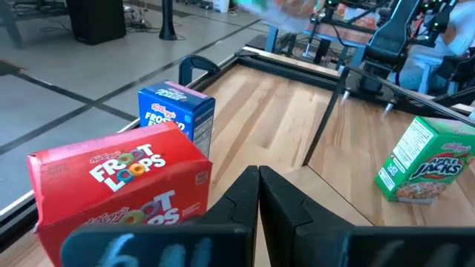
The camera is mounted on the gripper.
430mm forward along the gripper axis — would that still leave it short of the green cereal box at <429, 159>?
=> no
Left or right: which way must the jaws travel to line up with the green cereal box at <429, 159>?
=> right
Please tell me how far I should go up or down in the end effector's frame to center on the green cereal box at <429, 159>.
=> 74mm down
